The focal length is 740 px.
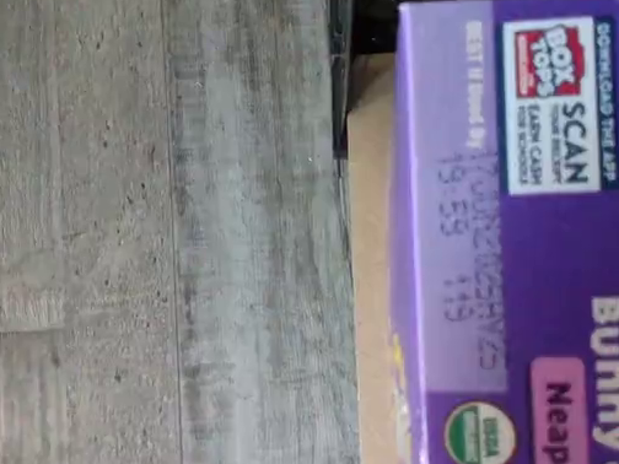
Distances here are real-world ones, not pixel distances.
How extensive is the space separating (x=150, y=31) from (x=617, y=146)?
1.062 ft

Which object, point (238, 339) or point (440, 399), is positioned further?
point (238, 339)

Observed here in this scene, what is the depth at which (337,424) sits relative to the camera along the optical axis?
0.375m

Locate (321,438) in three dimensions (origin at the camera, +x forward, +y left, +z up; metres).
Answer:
(0.374, -0.006, -0.105)

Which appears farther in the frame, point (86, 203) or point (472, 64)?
point (86, 203)

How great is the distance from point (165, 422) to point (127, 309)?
0.060 meters

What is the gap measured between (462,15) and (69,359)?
32.0 centimetres

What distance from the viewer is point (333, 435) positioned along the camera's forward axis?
374mm

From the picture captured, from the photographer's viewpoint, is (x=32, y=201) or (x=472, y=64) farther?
(x=32, y=201)

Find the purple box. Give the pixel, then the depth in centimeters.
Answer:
(538, 263), 10.6 centimeters

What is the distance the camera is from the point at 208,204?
382mm

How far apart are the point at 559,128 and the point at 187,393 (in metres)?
0.303

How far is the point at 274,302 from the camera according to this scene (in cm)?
37.9

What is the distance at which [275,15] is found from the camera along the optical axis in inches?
15.28

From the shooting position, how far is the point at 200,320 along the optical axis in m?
0.378

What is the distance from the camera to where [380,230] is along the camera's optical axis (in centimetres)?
30.6

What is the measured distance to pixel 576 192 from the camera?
4.14 inches

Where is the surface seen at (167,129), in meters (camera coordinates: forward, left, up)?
(0.385, 0.073, 0.053)
